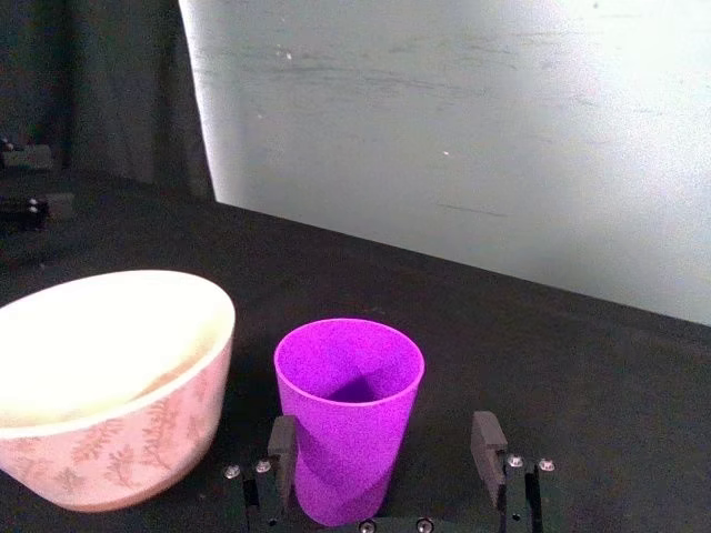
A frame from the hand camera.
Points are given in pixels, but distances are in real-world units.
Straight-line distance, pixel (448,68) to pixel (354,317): 48 centimetres.
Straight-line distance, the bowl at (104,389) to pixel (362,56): 66 centimetres.
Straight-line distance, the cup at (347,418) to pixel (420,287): 26 centimetres.
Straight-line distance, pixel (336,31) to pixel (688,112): 53 centimetres.
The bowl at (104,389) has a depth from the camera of 27 centimetres.
